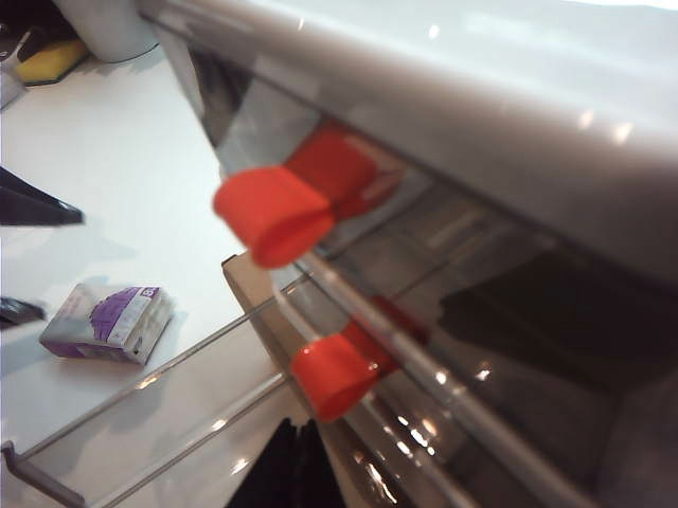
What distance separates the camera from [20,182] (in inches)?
12.53

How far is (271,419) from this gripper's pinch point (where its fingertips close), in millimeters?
213

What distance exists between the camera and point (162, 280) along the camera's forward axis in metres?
0.404

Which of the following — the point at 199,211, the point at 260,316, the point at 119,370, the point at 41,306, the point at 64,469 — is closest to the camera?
the point at 260,316

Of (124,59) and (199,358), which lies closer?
(199,358)

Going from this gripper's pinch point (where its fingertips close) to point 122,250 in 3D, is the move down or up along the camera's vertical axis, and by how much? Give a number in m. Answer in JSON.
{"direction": "up", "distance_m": 0.039}

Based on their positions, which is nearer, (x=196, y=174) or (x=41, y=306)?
(x=41, y=306)

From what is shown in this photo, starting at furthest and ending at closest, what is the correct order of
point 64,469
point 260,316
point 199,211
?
1. point 199,211
2. point 64,469
3. point 260,316

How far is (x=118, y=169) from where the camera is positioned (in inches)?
21.83

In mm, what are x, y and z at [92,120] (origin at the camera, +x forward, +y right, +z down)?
(666, -347, -182)

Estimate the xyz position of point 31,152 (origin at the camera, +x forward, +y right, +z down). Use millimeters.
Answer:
(629, -408, -130)

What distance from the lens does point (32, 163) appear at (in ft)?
1.994

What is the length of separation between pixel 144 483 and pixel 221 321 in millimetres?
116

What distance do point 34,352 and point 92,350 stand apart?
76 mm

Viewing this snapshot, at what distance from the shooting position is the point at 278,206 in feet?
0.246

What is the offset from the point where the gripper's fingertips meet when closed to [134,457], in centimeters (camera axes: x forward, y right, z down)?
(20.0, -12.0, 8.8)

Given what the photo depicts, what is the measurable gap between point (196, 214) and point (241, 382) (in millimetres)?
204

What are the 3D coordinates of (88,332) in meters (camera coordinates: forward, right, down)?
(0.329, -0.174, 0.055)

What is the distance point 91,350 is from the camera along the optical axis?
0.335 m

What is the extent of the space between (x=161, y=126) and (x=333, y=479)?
61.1 cm

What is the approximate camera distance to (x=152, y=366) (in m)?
0.342

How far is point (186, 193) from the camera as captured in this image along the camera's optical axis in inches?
19.38

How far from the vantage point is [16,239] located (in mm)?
492

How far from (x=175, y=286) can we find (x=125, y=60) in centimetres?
58.7

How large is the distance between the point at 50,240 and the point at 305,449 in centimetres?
48.4

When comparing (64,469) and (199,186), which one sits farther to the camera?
(199,186)
